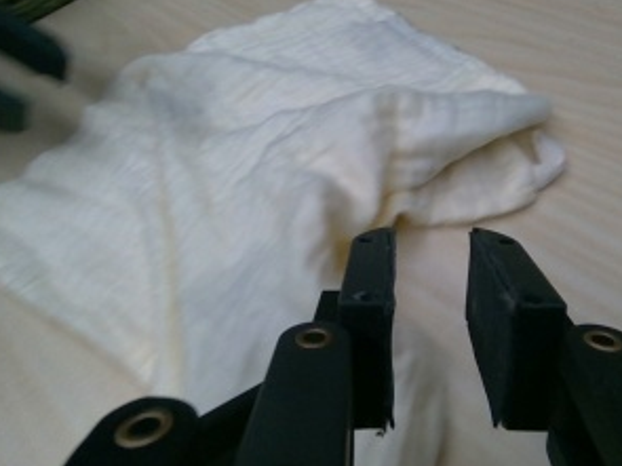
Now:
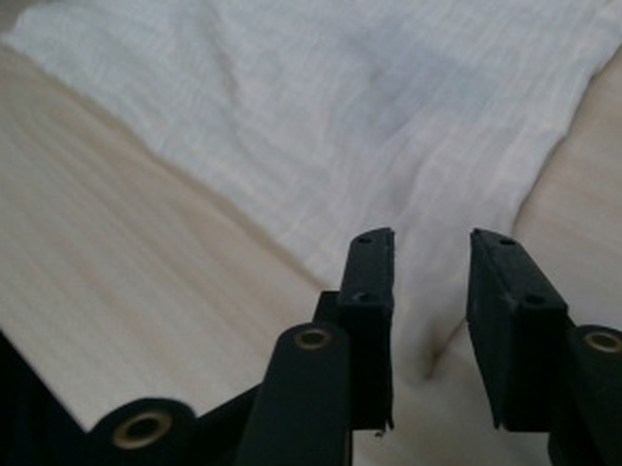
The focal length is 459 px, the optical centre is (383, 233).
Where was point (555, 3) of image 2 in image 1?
hidden
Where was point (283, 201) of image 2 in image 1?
out of view
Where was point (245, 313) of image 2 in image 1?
out of view
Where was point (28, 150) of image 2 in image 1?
out of view
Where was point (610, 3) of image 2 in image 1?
out of view
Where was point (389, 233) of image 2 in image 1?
on the gripper
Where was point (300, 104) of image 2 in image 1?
hidden
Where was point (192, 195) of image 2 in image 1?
out of view
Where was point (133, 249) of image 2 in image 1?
out of view
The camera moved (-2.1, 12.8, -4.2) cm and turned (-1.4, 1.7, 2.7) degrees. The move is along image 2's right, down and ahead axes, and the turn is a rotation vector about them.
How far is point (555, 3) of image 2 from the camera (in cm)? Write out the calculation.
Match in image 1: hidden, so can't triangulate
Depth by eye ≈ 20.4 cm
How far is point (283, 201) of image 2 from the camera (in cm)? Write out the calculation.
Match in image 1: out of view, so can't triangulate
Depth by eye ≈ 16.9 cm
